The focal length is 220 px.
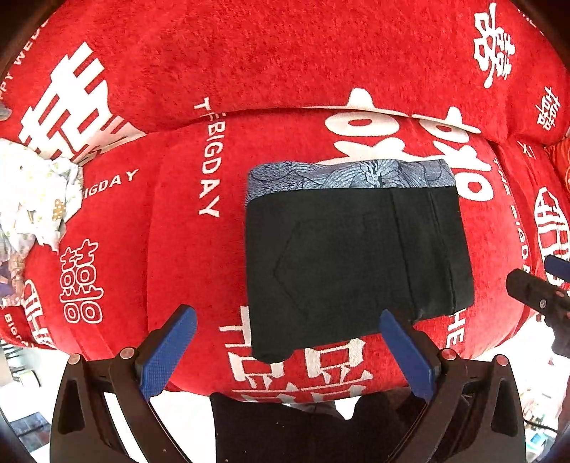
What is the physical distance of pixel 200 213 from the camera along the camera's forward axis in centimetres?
31.5

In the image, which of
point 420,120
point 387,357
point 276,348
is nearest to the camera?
point 276,348

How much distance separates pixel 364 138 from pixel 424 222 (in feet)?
0.598

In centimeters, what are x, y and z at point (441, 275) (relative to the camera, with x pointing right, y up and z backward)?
(17.7, -3.8, -20.4)

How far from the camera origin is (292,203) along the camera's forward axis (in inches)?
8.72

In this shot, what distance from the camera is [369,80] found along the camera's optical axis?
0.259 metres

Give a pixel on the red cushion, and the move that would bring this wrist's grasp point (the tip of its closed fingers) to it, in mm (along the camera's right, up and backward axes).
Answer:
(178, 249), offset (-165, 22, -182)

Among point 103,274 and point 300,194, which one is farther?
point 103,274

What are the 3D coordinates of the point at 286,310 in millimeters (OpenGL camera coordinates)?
(1, -68, -210)

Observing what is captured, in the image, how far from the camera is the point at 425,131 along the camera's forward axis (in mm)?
322

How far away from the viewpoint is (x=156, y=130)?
364mm

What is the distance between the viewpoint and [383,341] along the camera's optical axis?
0.263 metres

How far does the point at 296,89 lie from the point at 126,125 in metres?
0.353

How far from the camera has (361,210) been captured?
22.6cm

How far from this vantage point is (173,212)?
12.98 inches

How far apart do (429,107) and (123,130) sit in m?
0.610

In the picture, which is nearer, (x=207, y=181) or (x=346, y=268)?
(x=346, y=268)

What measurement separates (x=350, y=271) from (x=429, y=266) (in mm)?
97

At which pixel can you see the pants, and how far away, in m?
(356, 256), 0.218 m
